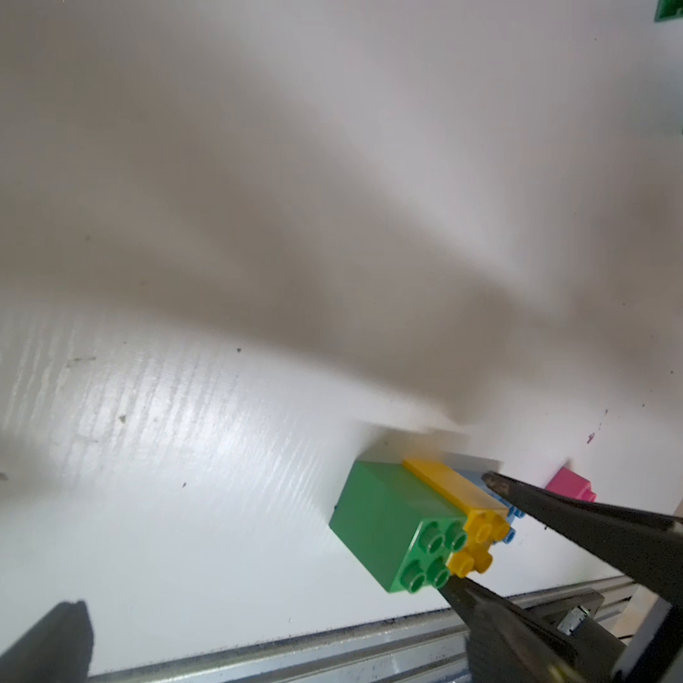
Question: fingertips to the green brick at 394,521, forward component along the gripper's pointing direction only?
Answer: About 6.0 cm.

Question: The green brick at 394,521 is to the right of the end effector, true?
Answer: Yes.

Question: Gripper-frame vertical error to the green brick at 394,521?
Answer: Down 2.8 cm.

